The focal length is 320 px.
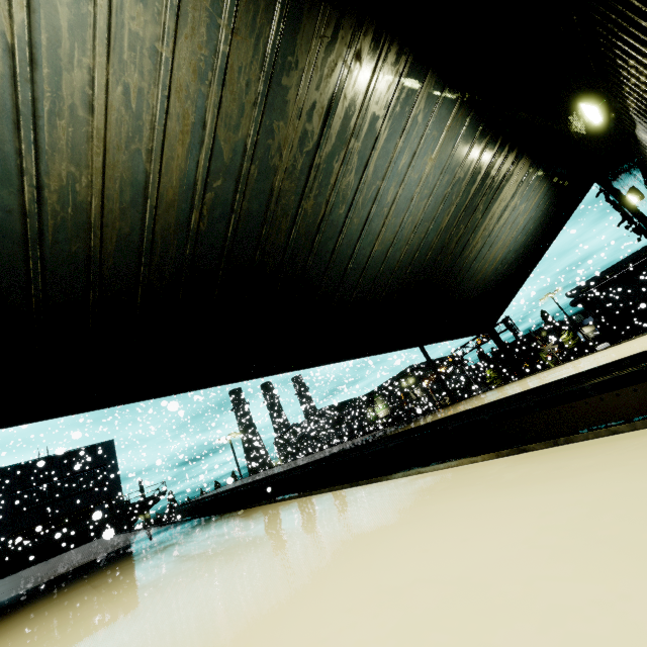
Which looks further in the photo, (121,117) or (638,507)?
(121,117)

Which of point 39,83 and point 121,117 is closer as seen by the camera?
point 39,83

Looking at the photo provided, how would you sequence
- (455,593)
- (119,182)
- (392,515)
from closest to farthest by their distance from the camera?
(455,593) → (392,515) → (119,182)

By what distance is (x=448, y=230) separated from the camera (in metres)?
7.25

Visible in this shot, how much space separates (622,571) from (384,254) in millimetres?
6202

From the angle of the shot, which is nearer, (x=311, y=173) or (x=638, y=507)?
(x=638, y=507)

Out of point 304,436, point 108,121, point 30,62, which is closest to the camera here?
point 30,62

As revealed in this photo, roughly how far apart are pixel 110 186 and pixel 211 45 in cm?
163

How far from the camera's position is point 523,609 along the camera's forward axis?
0.45 meters

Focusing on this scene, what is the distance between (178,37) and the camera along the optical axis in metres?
2.84

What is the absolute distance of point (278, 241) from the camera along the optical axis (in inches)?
185

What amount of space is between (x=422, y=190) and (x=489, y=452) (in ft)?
18.4

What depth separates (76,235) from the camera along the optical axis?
127 inches

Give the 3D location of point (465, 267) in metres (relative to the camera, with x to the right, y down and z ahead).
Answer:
(3.87, -1.53, 8.82)

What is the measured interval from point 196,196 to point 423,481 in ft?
12.0

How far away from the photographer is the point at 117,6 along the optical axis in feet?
8.30

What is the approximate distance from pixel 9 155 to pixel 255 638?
372 cm

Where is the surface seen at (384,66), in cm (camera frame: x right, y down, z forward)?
(78, -328, 412)

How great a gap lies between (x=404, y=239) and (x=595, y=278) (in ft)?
182

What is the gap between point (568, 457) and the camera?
957 millimetres

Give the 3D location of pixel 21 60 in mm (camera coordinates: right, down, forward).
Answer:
(-2243, -1957, 2404)

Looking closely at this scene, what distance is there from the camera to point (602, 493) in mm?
672

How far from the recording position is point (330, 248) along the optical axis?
538 centimetres
